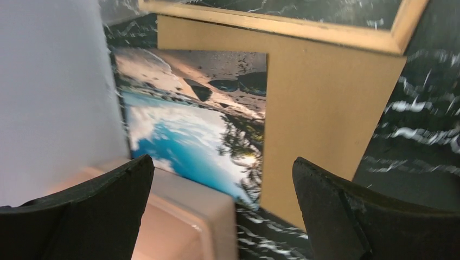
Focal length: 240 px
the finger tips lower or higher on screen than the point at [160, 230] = Higher.
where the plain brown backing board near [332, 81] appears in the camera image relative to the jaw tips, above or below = Above.
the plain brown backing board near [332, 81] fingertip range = 0.226 meters.
